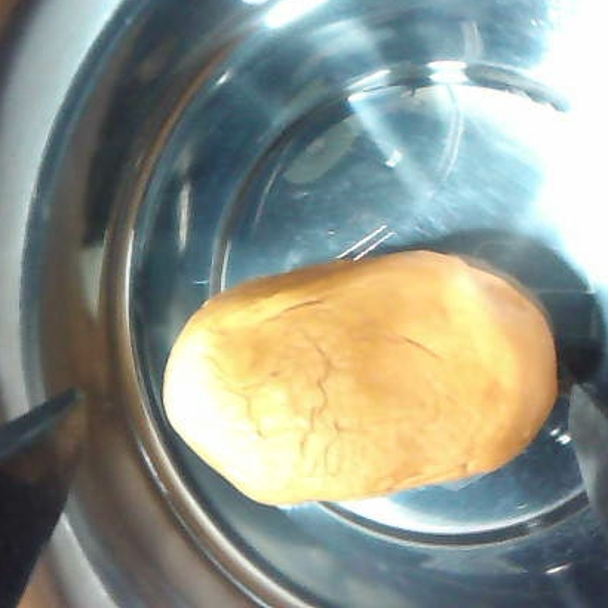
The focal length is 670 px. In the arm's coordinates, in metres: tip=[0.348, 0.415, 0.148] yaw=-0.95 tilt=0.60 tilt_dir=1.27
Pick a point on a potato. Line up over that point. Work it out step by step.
Potato: pixel (361, 371)
Where the gripper would land: (346, 405)
Offset right in the picture ~ 0.002 m
Offset up in the picture ~ 0.007 m
Picture right, in the arm's axes = (cos(yaw), sin(yaw)) = (cos(-0.95), sin(-0.95)) = (0.582, -0.813)
Picture up, in the arm's axes = (-sin(yaw), cos(yaw)) = (0.813, 0.582)
Move = offset right * picture right + offset up * picture up = 0.002 * (0.582, -0.813) + 0.007 * (0.813, 0.582) = (0.007, 0.002) m
Target = tip + move = (0.348, 0.415) + (0.007, 0.002) = (0.355, 0.417) m
Length of the move = sqrt(0.007**2 + 0.002**2) = 0.007 m
Lined up already (within 0.02 m)? 0.007 < 0.02, so yes
